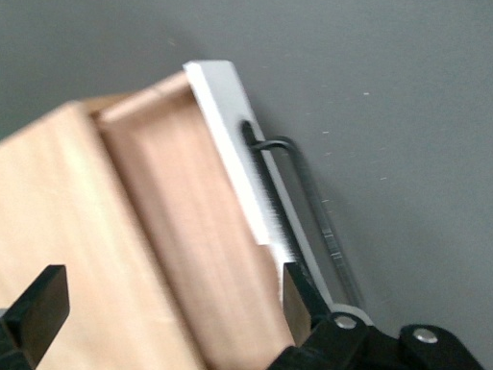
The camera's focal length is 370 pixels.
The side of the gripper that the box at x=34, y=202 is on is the left.
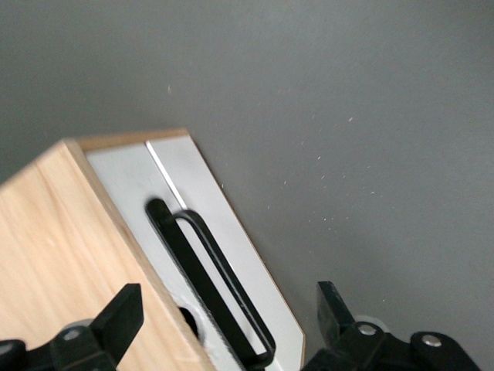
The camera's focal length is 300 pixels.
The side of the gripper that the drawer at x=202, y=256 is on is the left.
